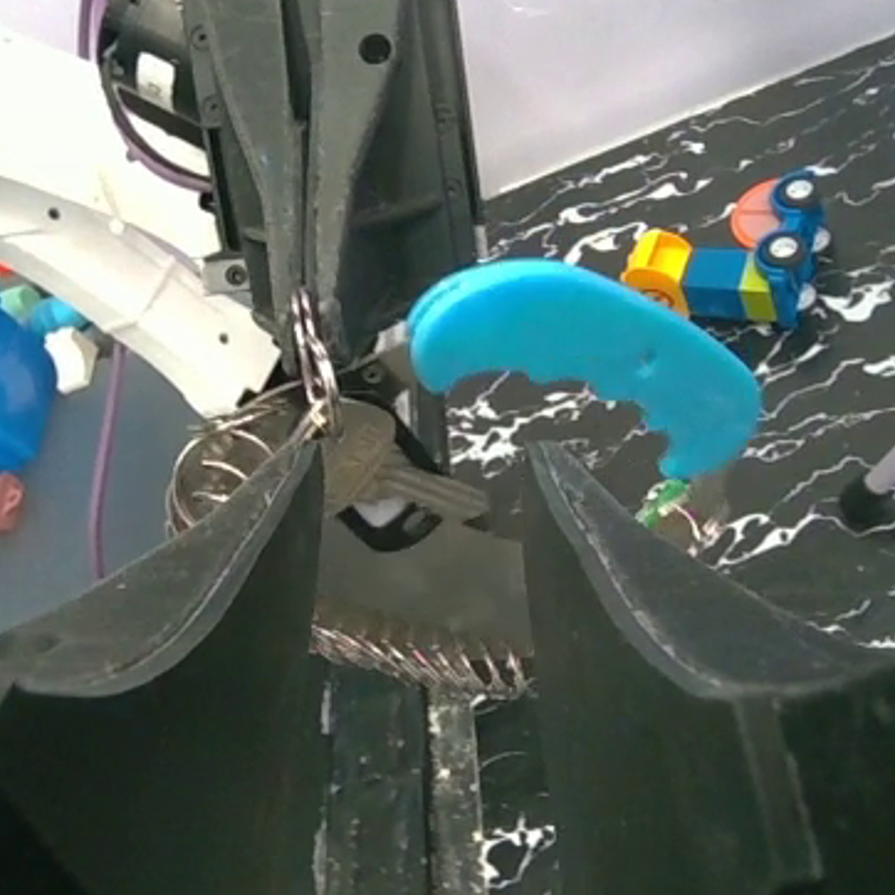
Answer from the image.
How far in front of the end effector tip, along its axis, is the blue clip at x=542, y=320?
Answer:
~24 millimeters.
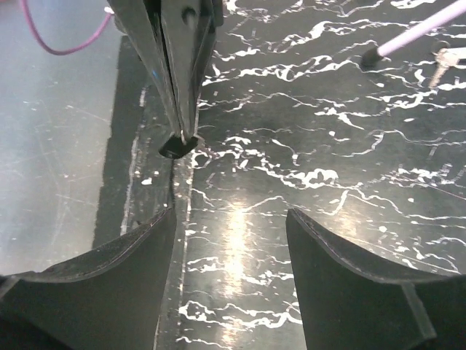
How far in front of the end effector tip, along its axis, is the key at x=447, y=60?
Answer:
~267 millimeters.
